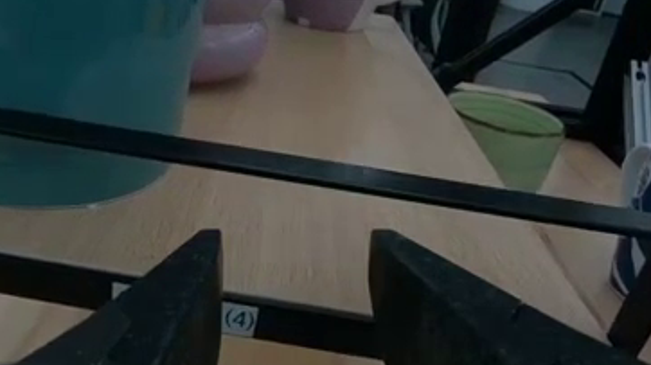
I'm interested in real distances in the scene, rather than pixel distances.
### What's the straight distance from the spot at x=281, y=268 over to the spot at x=137, y=2? A rough figure will do.
My estimate is 8 cm.

### Is the spot at x=121, y=106 nearer the camera than the spot at x=542, y=256, or is it the reverse?
The spot at x=121, y=106, I think.

### Measure the spot at x=499, y=227 to the spot at x=121, y=106, straight line. A rough figure will do.
That's roughly 13 cm.

### What's the camera's distance to the spot at x=407, y=69? A rough figure will do.
Depth: 36 cm.

### how far behind the spot at x=159, y=69, depth-wise, is the spot at x=499, y=227? A rough figure will do.
My estimate is 5 cm.

### Tell me how far into the scene the spot at x=281, y=268 sits, measured from the camera. A rough figure will do.
The depth is 16 cm.

### Find out if the spot at x=137, y=2 is farther than 6 cm from the camera
Yes

